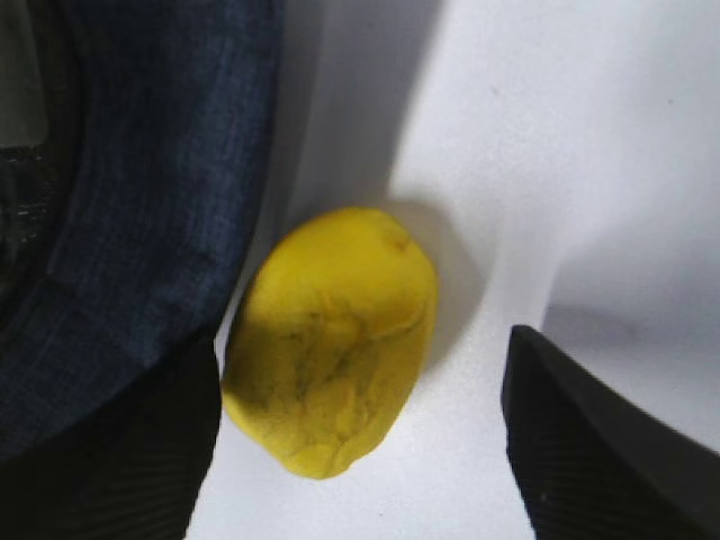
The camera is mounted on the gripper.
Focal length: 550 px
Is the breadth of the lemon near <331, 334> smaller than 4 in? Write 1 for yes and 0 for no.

1

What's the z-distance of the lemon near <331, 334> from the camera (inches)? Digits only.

4.7

